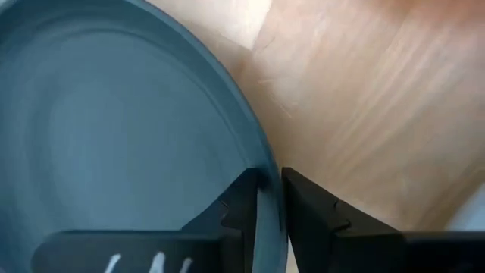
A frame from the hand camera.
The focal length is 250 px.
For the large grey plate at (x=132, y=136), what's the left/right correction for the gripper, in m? left 0.069m
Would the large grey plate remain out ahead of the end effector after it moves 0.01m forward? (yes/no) yes
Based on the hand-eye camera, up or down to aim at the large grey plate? up
